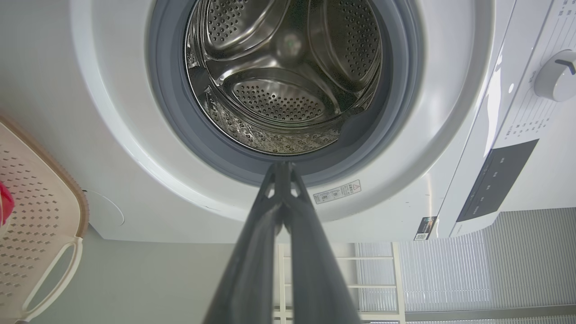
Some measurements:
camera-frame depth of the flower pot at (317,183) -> no flower pot in view
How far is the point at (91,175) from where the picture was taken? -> 37.1 cm
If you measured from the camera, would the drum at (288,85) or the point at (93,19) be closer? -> the point at (93,19)
